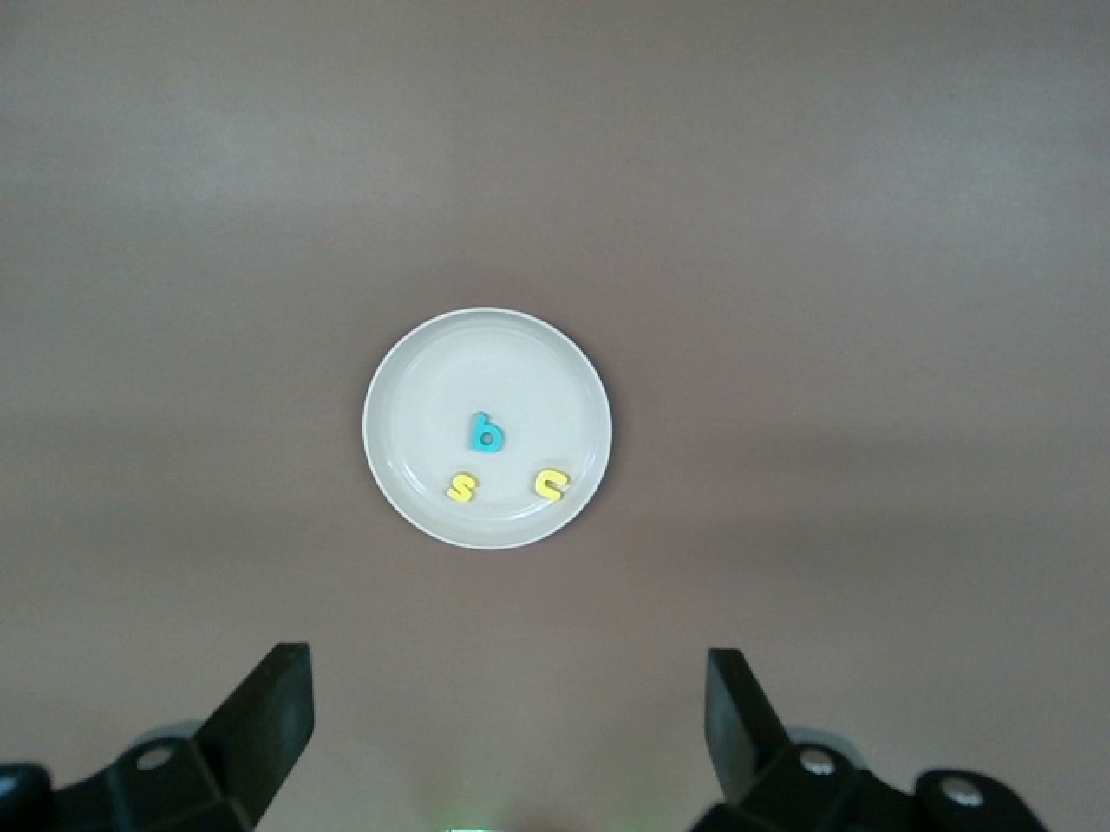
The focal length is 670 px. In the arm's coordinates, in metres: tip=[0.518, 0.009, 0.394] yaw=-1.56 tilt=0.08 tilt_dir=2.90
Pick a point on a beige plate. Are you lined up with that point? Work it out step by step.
Beige plate: pixel (392, 455)
Spot straight below the gripper: (550, 401)
Gap right in the picture ≈ -0.131 m
Gap up in the picture ≈ -0.043 m
Picture right, in the arm's axes = (cos(yaw), sin(yaw)) = (cos(-1.56), sin(-1.56)) = (0.011, -1.000)
Picture up, in the arm's axes = (-sin(yaw), cos(yaw)) = (1.000, 0.011)
Move = gap right * picture right + gap up * picture up = -0.131 * (0.011, -1.000) + (-0.043) * (1.000, 0.011) = (-0.044, 0.131) m
Goal = tip + move = (0.518, 0.009) + (-0.044, 0.131) = (0.474, 0.140) m
Length of the move = sqrt((-0.044)^2 + 0.131^2) = 0.138 m
Lined up (within 0.02 m)? 0.138 >= 0.02, so no
